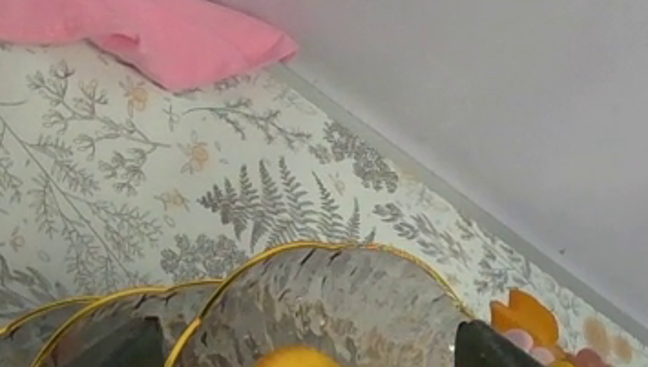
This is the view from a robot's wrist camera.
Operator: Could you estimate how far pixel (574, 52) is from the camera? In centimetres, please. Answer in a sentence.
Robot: Measured from the camera, pixel (574, 52) is 58 centimetres away.
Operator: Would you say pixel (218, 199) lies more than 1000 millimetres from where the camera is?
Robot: Nope
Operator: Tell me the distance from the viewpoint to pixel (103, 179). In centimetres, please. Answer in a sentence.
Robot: From the viewpoint of this photo, pixel (103, 179) is 50 centimetres away.
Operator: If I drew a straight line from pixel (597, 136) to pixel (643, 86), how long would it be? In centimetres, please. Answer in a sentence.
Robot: The vector from pixel (597, 136) to pixel (643, 86) has a length of 6 centimetres.
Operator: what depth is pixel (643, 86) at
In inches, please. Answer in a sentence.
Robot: From where the picture was taken, pixel (643, 86) is about 23 inches away.
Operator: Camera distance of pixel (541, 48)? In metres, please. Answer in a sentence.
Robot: The depth of pixel (541, 48) is 0.58 metres.
